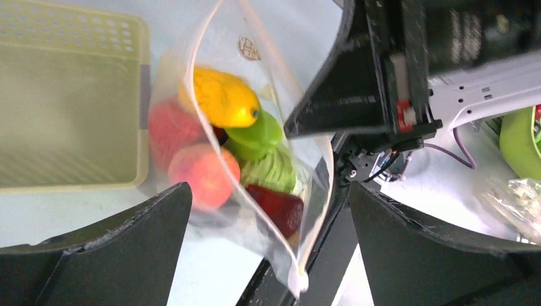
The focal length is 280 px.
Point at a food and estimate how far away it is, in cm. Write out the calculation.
Location: (228, 101)
Edges: (227, 73), (227, 127)
Apparent size = 127 − 73 = 54 px
True size ≈ 4.7 cm
Depth = focal length × true size ÷ apparent size = 280 × 4.7 ÷ 54 = 24.4 cm
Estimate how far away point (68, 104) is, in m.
0.355
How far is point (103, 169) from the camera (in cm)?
35.2
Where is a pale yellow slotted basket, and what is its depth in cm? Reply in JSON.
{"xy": [76, 48], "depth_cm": 35.9}
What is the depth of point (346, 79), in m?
0.194
